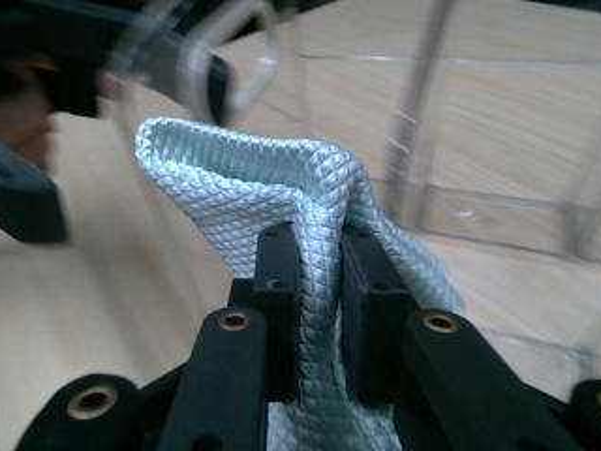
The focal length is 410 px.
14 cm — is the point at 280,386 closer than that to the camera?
Yep.
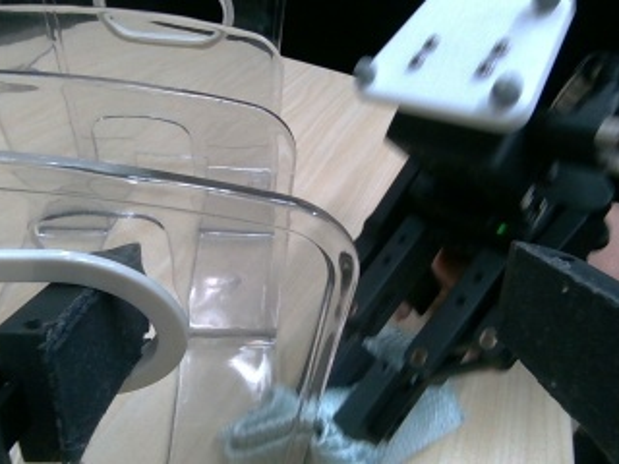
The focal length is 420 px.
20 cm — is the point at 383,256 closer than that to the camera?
Yep.
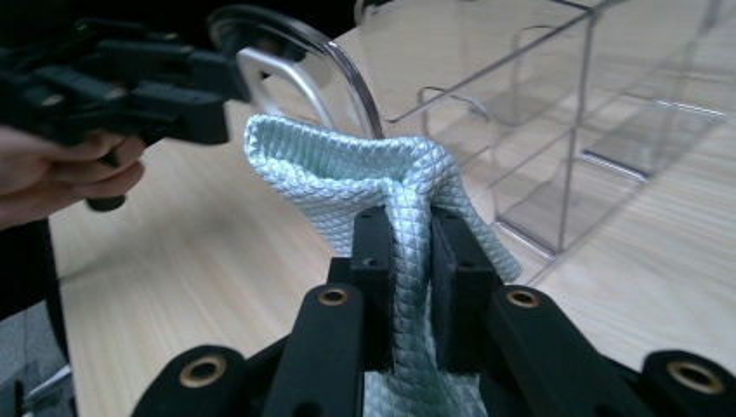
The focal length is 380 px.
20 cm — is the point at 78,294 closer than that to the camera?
Nope.
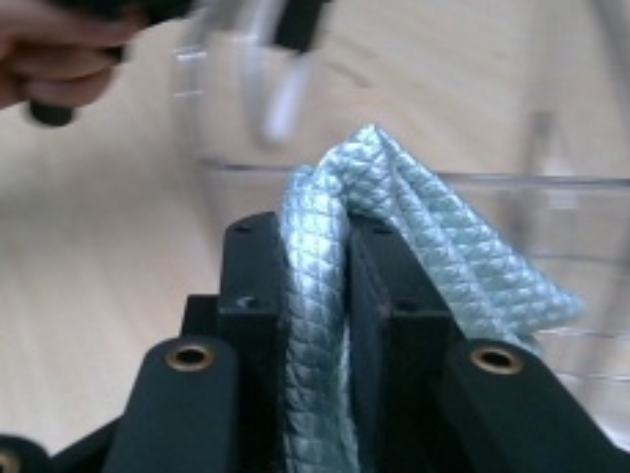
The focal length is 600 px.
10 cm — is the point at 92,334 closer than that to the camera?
Nope.
